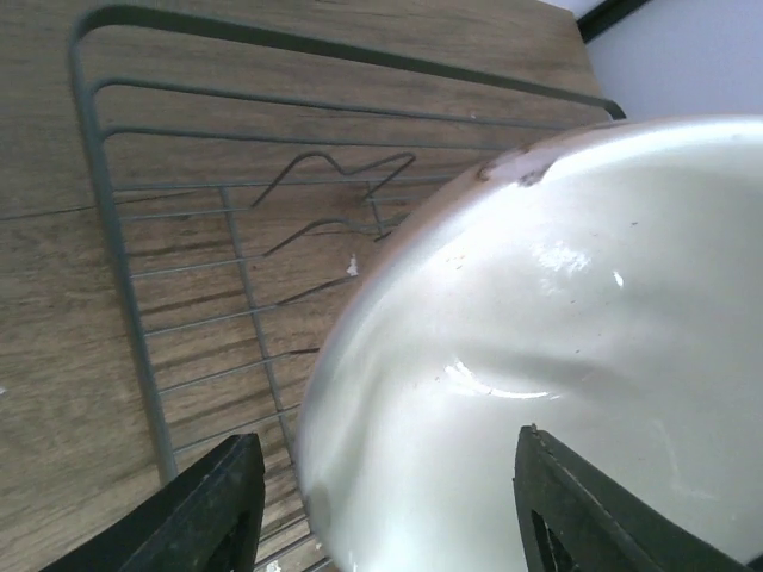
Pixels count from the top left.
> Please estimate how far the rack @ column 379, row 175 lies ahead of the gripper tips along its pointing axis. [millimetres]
301 mm
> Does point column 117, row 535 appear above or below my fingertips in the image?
below
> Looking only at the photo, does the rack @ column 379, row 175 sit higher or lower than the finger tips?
higher
